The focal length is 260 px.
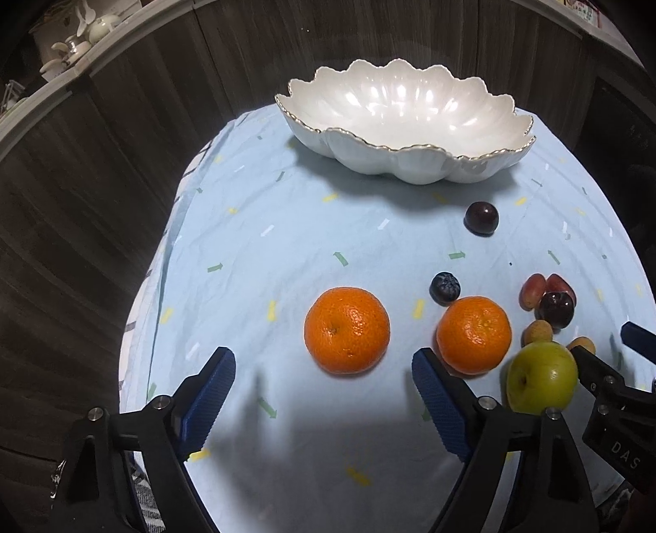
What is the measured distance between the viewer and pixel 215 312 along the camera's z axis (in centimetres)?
17.3

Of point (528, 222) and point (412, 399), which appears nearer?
point (412, 399)

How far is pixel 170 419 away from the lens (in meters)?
0.058

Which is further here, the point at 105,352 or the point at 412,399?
the point at 105,352

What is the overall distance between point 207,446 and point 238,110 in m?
0.644

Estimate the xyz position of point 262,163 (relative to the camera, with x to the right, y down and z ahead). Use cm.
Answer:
(-7.3, -11.6, 26.8)

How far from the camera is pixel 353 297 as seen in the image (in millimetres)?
132

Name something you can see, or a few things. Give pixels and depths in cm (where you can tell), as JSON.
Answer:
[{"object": "white scalloped bowl", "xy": [403, 122], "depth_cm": 29.0}, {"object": "mandarin", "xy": [347, 329], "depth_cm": 12.4}, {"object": "green apple", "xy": [542, 375]}]

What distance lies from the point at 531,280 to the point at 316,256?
0.537ft

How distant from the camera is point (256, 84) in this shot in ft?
1.515

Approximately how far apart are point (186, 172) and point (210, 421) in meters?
0.336

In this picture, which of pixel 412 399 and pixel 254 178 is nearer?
pixel 412 399

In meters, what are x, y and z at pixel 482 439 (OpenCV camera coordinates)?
(0.043, 0.047, 0.050)

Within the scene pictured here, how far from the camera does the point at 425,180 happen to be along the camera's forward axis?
187mm

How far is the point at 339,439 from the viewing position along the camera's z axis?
0.120 m

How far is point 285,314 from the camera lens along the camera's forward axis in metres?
0.167

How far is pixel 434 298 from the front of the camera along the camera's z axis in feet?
0.530
